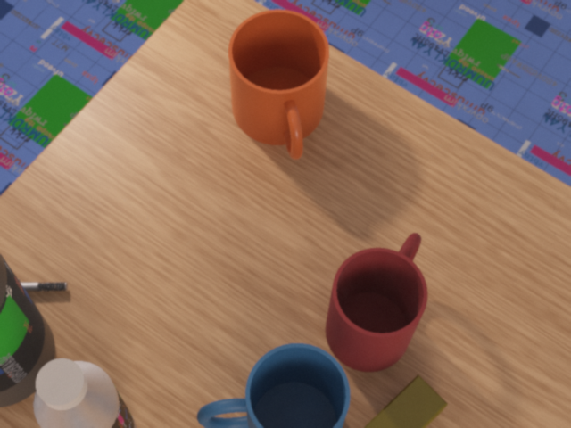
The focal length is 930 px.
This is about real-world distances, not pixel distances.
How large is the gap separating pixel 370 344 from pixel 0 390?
0.916 feet

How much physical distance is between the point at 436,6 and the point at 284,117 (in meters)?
1.07

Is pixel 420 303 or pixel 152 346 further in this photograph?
pixel 152 346

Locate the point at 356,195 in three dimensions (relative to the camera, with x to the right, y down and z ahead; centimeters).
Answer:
(6.3, -1.6, 82.1)

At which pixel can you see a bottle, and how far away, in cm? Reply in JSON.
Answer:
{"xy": [78, 398], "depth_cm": 58.3}

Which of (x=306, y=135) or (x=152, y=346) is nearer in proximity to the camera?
(x=152, y=346)

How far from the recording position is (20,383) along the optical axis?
71.0 centimetres

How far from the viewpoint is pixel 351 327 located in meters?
0.67

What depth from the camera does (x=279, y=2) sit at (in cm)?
178.1

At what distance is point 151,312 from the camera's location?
0.77 m

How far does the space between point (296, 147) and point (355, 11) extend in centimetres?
106.1

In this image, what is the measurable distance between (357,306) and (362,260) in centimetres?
7.5

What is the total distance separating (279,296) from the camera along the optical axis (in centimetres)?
78.0

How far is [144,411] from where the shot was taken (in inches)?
29.04

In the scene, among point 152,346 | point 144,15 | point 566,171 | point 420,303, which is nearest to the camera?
point 420,303

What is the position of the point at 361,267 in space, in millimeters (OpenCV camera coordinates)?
(59, 41, 722)

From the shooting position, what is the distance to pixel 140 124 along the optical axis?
0.85 m

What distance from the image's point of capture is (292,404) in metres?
0.74
